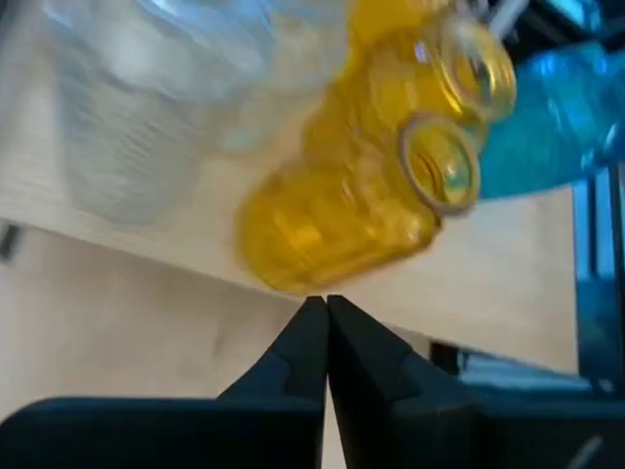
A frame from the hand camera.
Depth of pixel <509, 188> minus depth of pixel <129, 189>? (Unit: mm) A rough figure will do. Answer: 61
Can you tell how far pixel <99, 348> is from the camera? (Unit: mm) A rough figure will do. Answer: 296
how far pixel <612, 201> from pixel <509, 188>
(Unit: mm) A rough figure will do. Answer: 158
